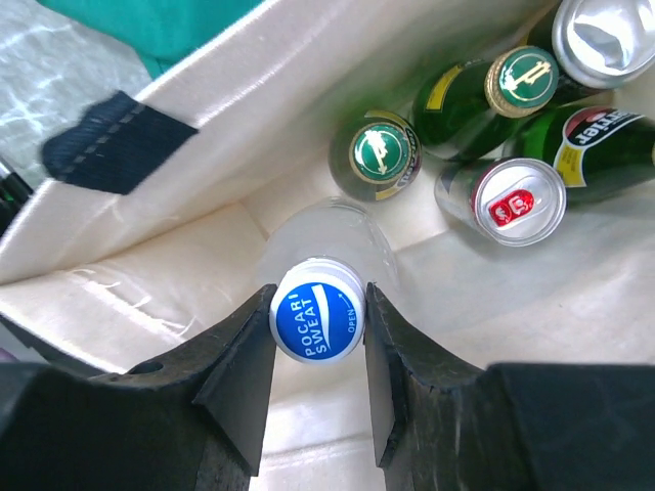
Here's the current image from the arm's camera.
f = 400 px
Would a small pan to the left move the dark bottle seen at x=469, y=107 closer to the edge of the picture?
Yes

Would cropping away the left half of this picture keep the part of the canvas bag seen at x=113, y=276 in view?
No

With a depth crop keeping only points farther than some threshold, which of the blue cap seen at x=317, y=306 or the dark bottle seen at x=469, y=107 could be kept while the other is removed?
The dark bottle

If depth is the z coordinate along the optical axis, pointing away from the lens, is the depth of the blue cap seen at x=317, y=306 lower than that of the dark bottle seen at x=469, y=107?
Yes

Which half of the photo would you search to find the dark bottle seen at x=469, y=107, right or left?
Right

